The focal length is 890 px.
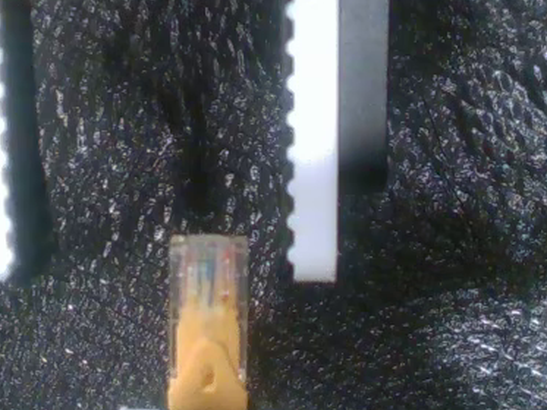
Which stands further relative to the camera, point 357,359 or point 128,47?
point 128,47

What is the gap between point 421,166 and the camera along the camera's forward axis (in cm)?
40.0

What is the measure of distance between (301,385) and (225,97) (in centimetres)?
13.7

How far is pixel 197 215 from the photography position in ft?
1.34

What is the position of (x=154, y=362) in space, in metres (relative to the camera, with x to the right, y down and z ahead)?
(-0.054, 0.072, 0.401)

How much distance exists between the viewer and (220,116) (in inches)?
16.40

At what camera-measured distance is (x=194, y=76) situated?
42.3cm

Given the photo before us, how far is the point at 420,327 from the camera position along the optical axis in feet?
1.26

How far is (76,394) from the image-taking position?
0.41 m

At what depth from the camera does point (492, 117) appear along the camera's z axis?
1.308 ft

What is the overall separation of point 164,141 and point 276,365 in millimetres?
117

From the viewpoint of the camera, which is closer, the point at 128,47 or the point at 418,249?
the point at 418,249

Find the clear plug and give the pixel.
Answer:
[210, 270]

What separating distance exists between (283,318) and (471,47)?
14.6 centimetres

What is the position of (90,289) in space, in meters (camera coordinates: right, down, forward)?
(-0.086, 0.040, 0.415)

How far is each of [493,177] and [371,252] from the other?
0.06 m

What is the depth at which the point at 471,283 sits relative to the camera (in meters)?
0.39
